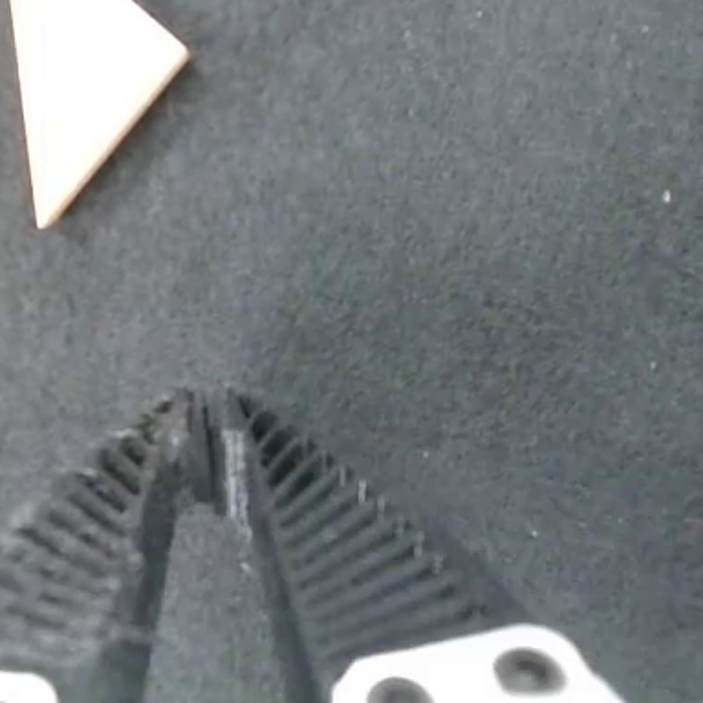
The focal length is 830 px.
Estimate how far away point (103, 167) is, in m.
0.131
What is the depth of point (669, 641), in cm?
14.7
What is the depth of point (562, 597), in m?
0.145
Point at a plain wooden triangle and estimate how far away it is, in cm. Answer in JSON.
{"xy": [77, 50], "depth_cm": 12.1}
